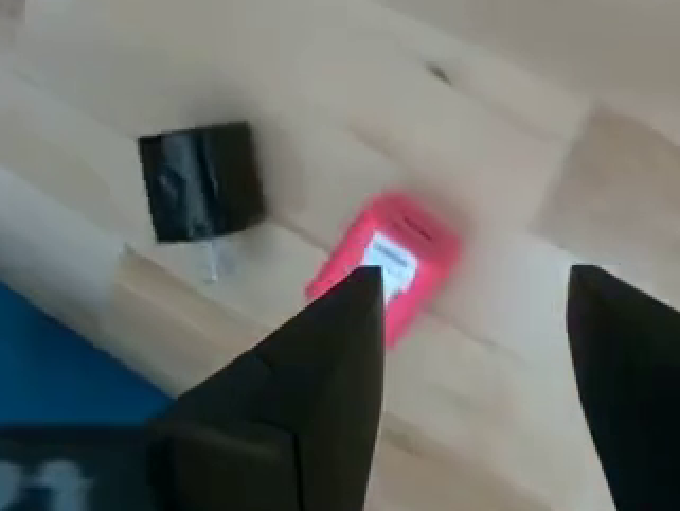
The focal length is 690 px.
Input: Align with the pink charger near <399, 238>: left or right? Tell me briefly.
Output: Left, that's it.
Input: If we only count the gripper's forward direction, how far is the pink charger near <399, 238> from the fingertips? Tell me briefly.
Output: About 3.6 inches.
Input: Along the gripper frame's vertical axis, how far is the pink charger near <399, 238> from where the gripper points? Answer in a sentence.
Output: Shift 1.3 inches down.
